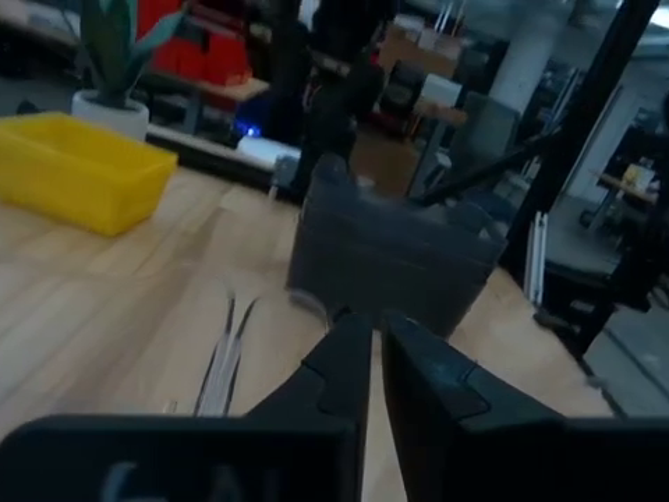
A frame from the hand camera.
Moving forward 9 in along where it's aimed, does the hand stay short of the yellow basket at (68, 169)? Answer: Yep.
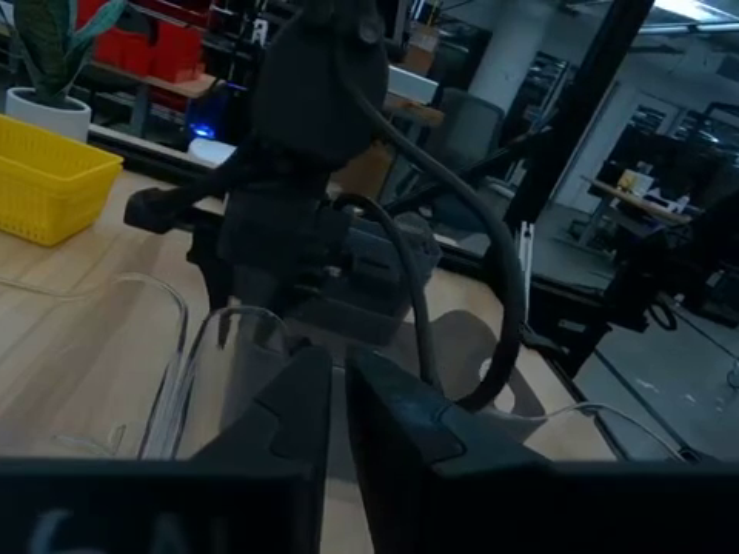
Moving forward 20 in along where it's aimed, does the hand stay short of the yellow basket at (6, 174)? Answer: Nope.
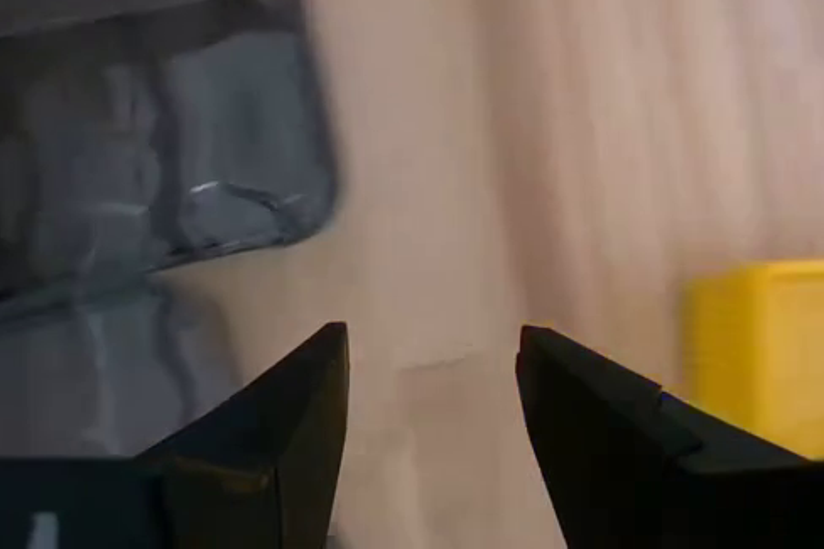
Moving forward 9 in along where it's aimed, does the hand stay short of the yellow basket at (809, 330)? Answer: Nope.
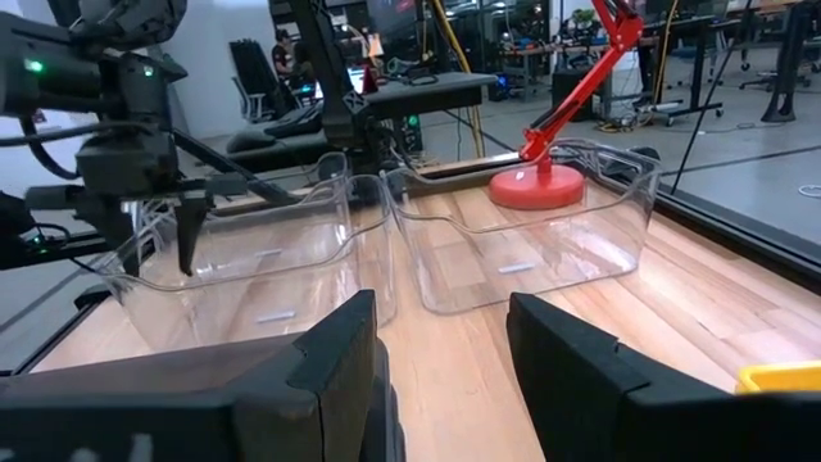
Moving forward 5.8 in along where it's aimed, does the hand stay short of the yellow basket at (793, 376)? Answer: Nope.
